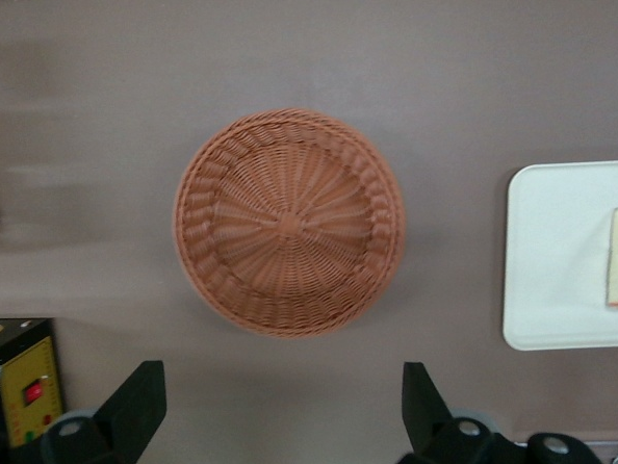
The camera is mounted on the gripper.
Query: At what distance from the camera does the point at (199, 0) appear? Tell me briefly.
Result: The camera is 20.5 in from the point at (199, 0).
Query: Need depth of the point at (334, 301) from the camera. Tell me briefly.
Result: Somewhere near 21.7 in.
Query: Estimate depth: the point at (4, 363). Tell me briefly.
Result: 20.3 in.
